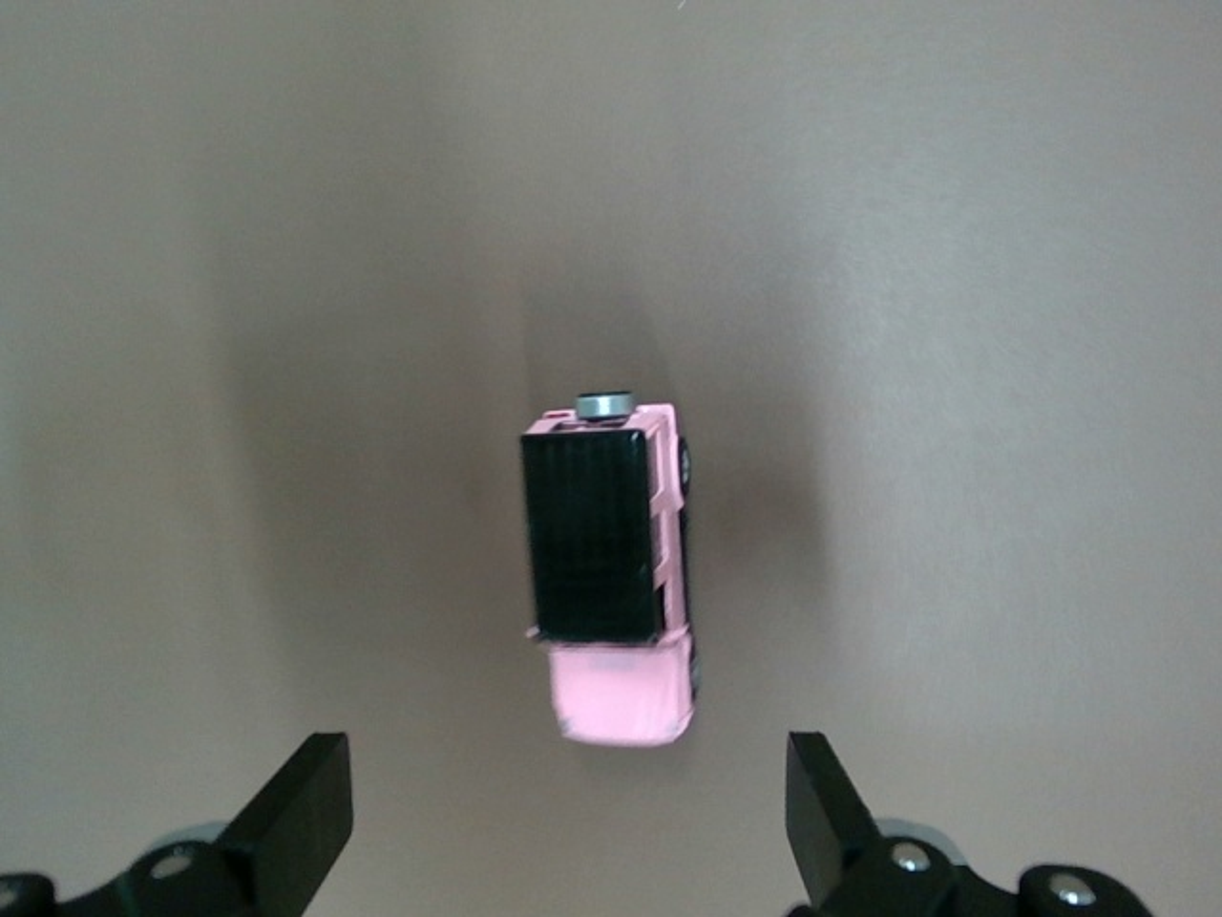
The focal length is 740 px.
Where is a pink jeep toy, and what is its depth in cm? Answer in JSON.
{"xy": [604, 463], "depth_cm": 21.1}
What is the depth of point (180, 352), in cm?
29.9
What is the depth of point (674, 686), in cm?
23.3
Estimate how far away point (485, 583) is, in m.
0.286
